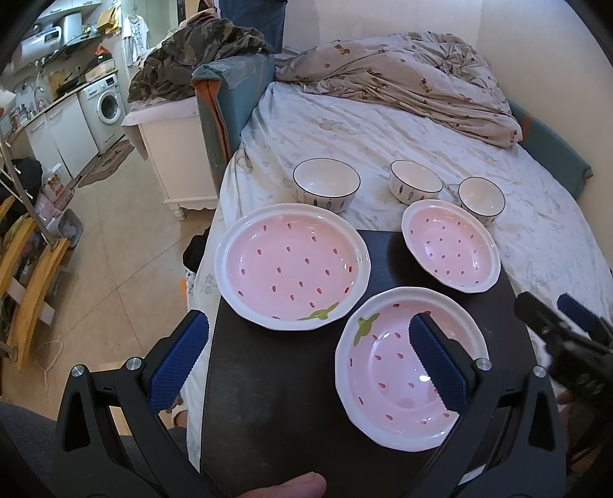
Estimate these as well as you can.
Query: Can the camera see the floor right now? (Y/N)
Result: Y.
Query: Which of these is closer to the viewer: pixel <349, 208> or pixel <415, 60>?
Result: Pixel <349, 208>.
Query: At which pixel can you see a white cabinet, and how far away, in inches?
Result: <172, 153>, 27.9 inches
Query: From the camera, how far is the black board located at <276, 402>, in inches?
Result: Roughly 8.2 inches.
